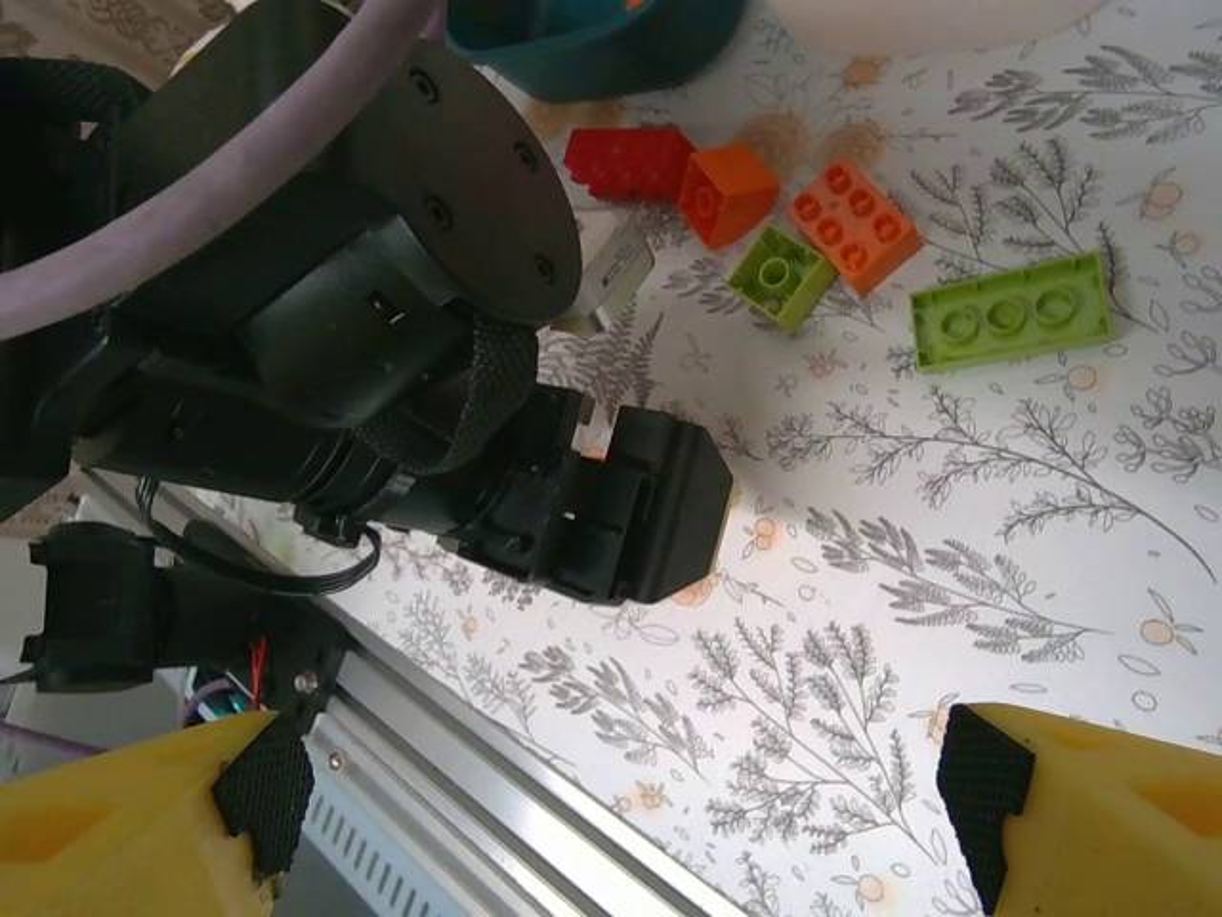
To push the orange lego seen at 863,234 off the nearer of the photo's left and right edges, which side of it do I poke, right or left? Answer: left
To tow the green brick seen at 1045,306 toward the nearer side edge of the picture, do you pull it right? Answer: yes
